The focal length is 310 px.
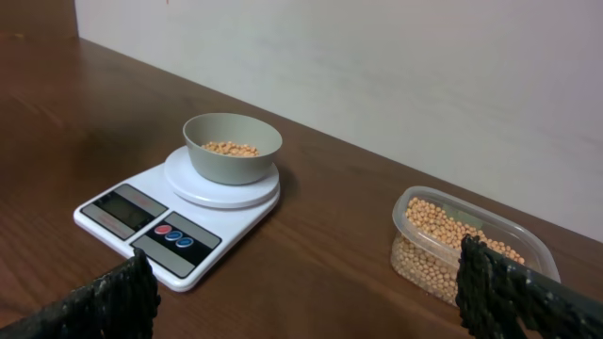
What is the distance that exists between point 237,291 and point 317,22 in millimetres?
514

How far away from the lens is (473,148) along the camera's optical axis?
1.837 ft

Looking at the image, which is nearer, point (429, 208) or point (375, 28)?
point (429, 208)

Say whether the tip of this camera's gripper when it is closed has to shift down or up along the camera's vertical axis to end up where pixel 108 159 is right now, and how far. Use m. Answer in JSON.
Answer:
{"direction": "up", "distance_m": 0.047}

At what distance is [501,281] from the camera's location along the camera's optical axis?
72 mm

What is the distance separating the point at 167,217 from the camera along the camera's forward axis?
32.2 centimetres

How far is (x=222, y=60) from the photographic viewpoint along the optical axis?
717 millimetres

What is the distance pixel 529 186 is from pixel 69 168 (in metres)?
0.728

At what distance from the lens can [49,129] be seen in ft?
1.494

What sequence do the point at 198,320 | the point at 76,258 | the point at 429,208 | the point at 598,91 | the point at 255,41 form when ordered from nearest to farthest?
the point at 198,320 < the point at 76,258 < the point at 429,208 < the point at 598,91 < the point at 255,41

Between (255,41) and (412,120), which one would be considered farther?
(255,41)

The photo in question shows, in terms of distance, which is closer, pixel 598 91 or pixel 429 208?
pixel 429 208

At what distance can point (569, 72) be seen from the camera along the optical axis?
46.7cm

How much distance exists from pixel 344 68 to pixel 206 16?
0.346m

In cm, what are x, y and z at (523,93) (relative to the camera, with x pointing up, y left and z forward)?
(12.3, -37.1, 50.0)

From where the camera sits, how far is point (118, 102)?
1.916 feet

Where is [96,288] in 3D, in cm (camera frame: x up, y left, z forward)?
(-3.0, 5.1, 7.6)

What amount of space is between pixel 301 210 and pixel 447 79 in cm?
35.7

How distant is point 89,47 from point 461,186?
1.006 m

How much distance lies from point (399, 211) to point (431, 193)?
77mm

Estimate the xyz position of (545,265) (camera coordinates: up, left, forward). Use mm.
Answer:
(-100, -254, 311)

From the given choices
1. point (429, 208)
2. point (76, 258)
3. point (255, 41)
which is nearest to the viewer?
point (76, 258)

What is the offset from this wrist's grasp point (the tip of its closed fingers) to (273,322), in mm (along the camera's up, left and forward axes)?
(-101, 22, 173)

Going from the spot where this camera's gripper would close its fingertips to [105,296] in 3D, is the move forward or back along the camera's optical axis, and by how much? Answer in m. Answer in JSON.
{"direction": "back", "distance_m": 0.019}

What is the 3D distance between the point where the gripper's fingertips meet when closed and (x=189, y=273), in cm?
21.2

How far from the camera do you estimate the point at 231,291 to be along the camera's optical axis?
0.284 meters

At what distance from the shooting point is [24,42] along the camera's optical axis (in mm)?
768
